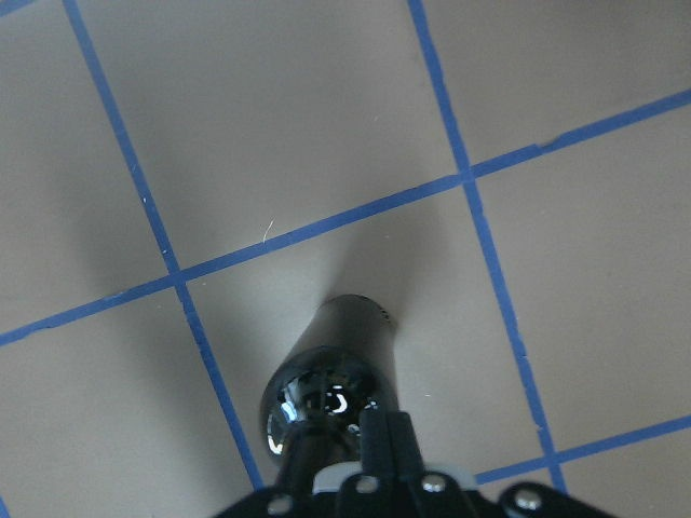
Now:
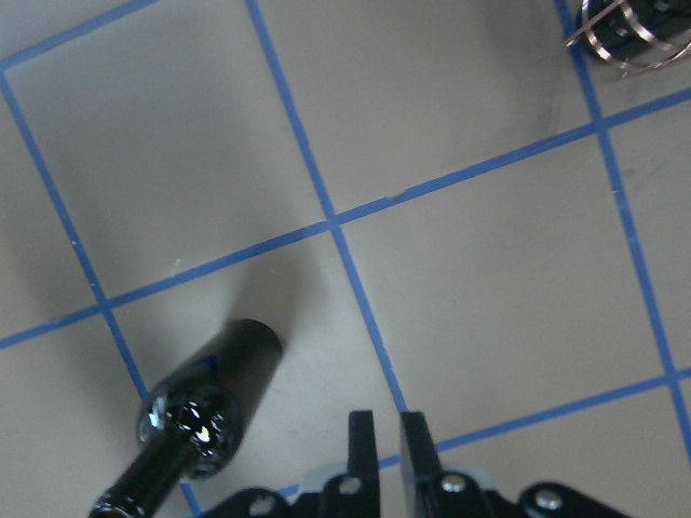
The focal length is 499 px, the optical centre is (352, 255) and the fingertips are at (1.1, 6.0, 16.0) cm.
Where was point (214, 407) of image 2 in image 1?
[364, 390]
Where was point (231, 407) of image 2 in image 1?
[384, 390]
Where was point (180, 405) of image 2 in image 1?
[321, 390]
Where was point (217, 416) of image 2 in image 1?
[369, 402]
